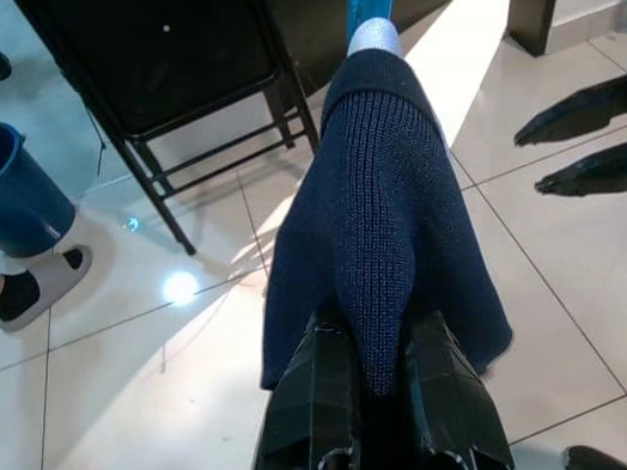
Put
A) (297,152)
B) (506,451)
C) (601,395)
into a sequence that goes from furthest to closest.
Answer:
(297,152) → (601,395) → (506,451)

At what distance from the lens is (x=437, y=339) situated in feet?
0.25

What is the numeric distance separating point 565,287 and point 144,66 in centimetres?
92.3

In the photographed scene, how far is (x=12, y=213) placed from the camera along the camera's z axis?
3.589ft

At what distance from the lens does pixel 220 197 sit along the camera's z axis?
1190mm

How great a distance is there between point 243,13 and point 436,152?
0.95 metres

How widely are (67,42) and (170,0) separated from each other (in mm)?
193

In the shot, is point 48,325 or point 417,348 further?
point 48,325

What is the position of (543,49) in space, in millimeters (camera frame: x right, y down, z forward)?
(630, -509, 1281)

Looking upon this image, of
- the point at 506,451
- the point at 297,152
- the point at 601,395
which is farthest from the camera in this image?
the point at 297,152

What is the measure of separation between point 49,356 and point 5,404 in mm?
115

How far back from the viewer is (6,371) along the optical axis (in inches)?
40.92

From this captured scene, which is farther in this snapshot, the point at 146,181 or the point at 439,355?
the point at 146,181

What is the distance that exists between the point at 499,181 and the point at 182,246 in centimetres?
75.1

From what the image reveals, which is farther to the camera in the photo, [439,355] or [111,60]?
[111,60]

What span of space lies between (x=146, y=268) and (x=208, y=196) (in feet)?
0.74

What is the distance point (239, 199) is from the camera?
1.18 m

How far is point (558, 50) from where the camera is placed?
4.241 ft

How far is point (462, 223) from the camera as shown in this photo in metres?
0.10

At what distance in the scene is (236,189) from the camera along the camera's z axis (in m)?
1.20

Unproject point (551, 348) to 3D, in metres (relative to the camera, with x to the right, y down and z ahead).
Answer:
(0.443, 0.213, 0.884)

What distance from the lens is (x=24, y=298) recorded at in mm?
1069

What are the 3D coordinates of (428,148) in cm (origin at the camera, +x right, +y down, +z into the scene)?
(2.2, -1.6, 8.9)
